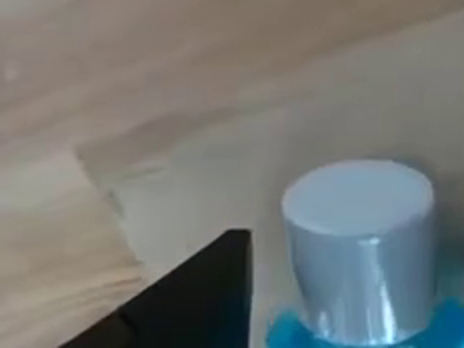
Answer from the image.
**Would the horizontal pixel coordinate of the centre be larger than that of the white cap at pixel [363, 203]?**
No

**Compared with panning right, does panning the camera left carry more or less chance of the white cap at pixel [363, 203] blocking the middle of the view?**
Less

